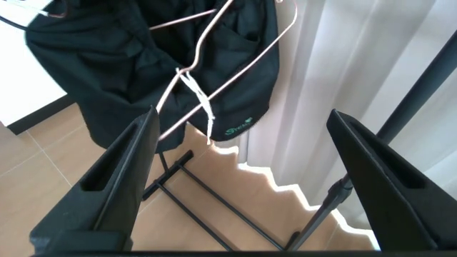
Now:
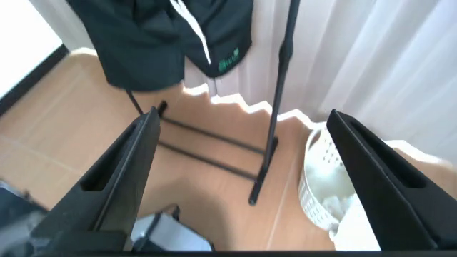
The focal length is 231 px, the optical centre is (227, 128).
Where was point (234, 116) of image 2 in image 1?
[258, 191]
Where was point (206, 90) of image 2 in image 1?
[236, 152]
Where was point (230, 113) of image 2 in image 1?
[255, 187]
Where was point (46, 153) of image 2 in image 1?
[64, 169]
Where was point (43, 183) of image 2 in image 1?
[49, 201]
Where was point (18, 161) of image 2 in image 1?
[38, 170]
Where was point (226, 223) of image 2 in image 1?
out of view
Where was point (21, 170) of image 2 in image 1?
[36, 180]
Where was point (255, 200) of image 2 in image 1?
out of view
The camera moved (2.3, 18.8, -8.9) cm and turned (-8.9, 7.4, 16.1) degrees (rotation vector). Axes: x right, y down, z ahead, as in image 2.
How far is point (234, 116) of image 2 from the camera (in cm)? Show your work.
Same point in image 1: (258, 191)
Lens distortion: small
With the camera's turn undone = (258, 191) rotated by (8.9, -7.4, -16.1) degrees = (239, 147)
Shift in y = 147 - 116 = 31 px
Pixels from centre = 147 - 128 = 19 px
Depth = (focal length · move down - pixels from centre · move ahead) / shift = (231 · 18.8 - 19 · (-8.9)) / 31 = (4342.8 - (-169.1)) / 31 = 4511.9 / 31 = 145.5 cm
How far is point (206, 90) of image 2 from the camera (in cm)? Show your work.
Same point in image 1: (236, 152)
Lens distortion: small
With the camera's turn undone = (236, 152) rotated by (8.9, -7.4, -16.1) degrees = (208, 117)
Shift in y = 117 - 90 = 27 px
Pixels from centre = 117 - 128 = -11 px
Depth = (focal length · move down - pixels from centre · move ahead) / shift = (231 · 18.8 - (-11) · (-8.9)) / 27 = (4342.8 - 97.9) / 27 = 4244.9 / 27 = 157.2 cm
